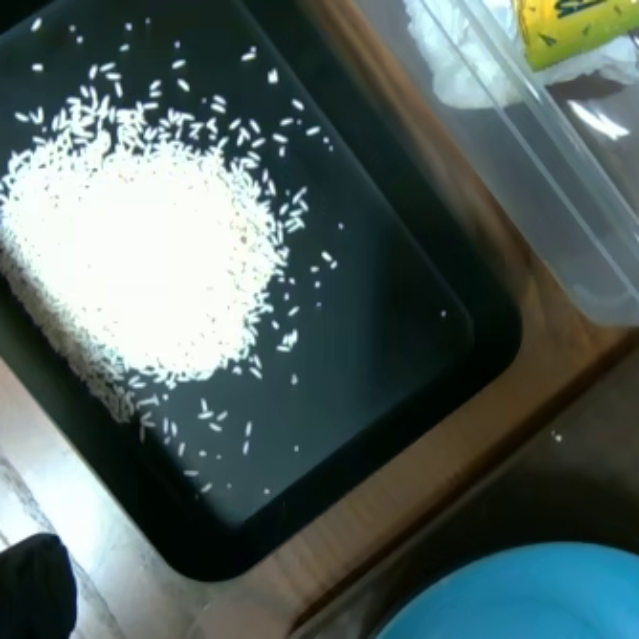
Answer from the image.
If this photo were mirrored left to right, would the yellow-green wrapper end up on the right half? Answer in JSON.
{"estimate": "no"}

If the camera image were accidentally flipped horizontally once, which side of the gripper would the yellow-green wrapper be on, right or left? Answer in JSON.
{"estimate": "left"}

